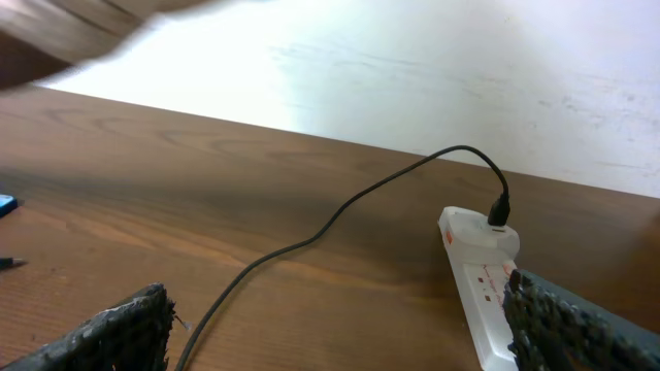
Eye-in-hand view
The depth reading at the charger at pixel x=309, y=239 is 369 mm.
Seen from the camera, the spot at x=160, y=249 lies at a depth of 327 mm.
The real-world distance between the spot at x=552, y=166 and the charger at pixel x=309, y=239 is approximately 489 mm.
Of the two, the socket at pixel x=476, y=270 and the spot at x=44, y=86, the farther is the spot at x=44, y=86.
